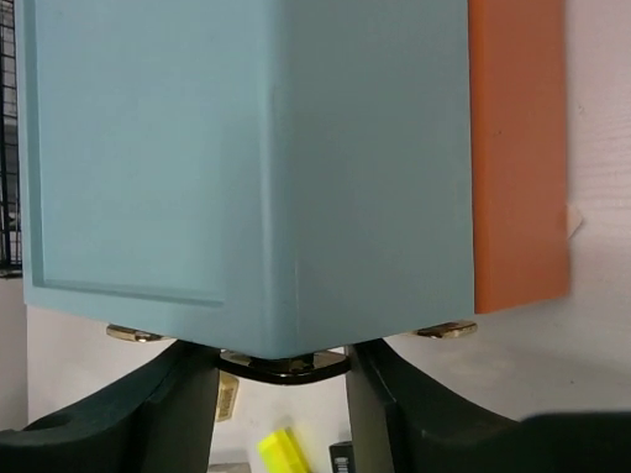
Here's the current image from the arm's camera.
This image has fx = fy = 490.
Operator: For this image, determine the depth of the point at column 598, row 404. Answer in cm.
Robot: Roughly 17.9 cm.
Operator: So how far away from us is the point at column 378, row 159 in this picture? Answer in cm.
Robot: Roughly 10.7 cm.
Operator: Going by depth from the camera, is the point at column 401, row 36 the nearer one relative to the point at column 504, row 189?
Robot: Yep.
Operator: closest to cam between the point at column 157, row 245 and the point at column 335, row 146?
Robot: The point at column 335, row 146.
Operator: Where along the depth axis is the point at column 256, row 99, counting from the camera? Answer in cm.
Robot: Roughly 9.1 cm.
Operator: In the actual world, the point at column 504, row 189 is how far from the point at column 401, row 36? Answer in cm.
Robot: Roughly 5.7 cm.
